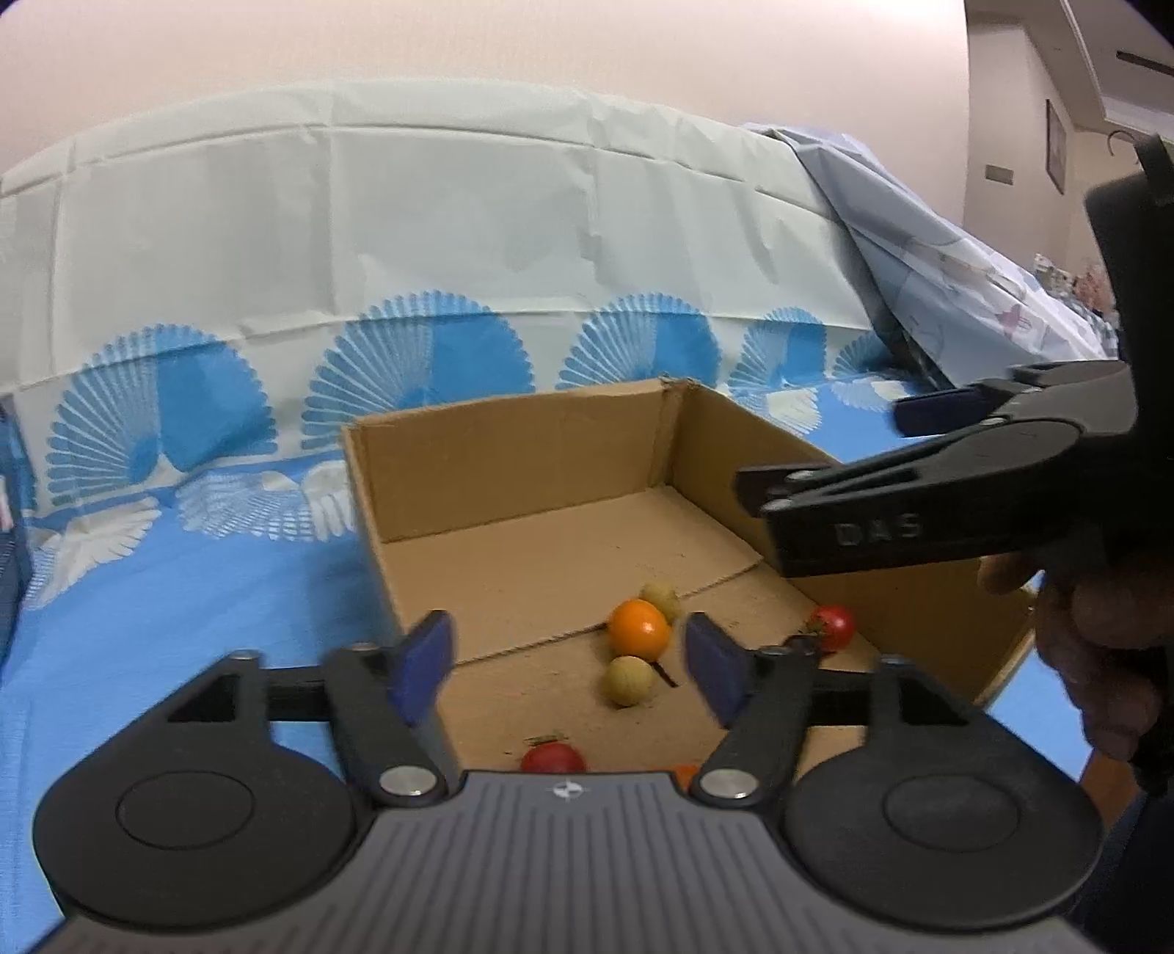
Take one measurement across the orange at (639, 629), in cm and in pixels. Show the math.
Physical span ~ 3.8 cm
Opposite edges: (608, 622), (669, 636)
Span in pixels = sqrt((669 - 608)**2 + (636 - 622)**2) = 63 px
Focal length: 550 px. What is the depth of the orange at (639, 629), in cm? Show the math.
Depth = focal length * physical span / span in pixels = 550 * 3.8 / 63 = 33.2 cm
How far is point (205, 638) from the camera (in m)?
0.320
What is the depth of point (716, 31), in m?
0.730
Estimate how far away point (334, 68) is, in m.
0.503
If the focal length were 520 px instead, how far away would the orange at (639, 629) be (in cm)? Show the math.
Depth = focal length * physical span / span in pixels = 520 * 3.8 / 63 = 31.4 cm
